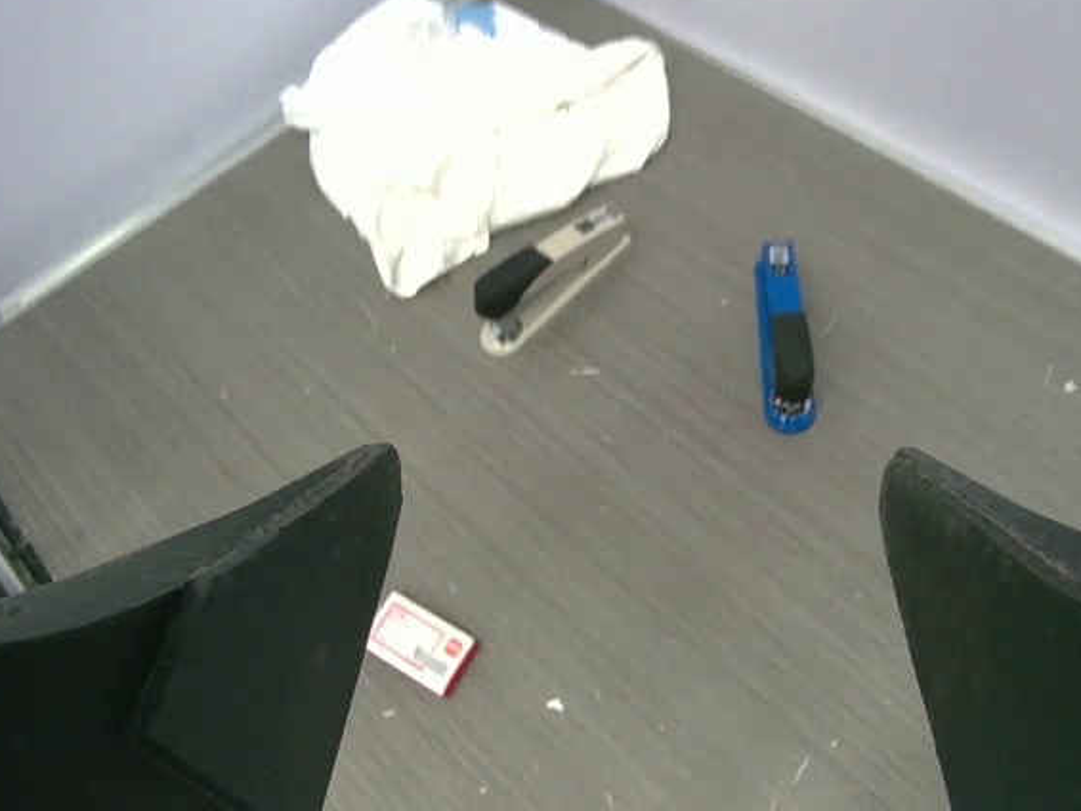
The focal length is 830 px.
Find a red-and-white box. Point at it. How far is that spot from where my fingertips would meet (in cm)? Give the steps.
Where the fingertips would meet: pixel (634, 463), depth: about 14.9 cm
Red-and-white box: pixel (415, 640), depth: about 53.0 cm
Forward = object depth - fingertip depth = 53.0 - 14.9 = 38.1 cm
Right of the fingertips: about -14.8 cm
Down from the fingertips: about 16.0 cm
Straight-line distance = sqrt(forward^2 + right^2 + down^2) = sqrt(38.1^2 + (-14.8)^2 + 16.0^2) = 43.9 cm
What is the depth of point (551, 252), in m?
0.629
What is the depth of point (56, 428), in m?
0.653
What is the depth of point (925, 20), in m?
0.637
